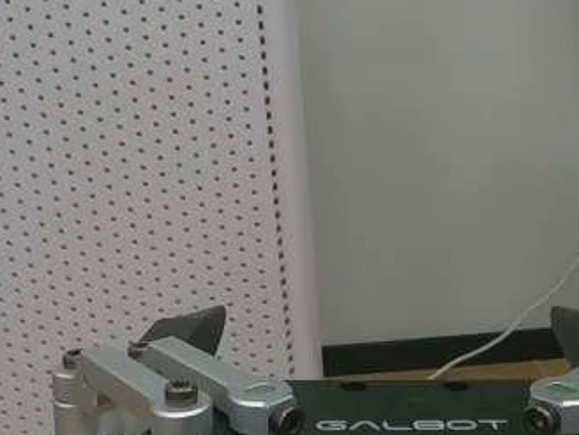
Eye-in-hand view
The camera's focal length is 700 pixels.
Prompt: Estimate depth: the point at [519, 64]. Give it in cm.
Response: Somewhere near 112.4cm.

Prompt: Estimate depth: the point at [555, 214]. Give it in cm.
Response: Somewhere near 119.5cm.

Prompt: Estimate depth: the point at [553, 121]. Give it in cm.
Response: Somewhere near 114.8cm.

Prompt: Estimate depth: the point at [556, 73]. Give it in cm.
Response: Somewhere near 112.5cm.

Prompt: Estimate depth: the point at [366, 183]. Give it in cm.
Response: Somewhere near 119.6cm.

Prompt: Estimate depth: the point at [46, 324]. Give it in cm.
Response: Somewhere near 71.4cm.

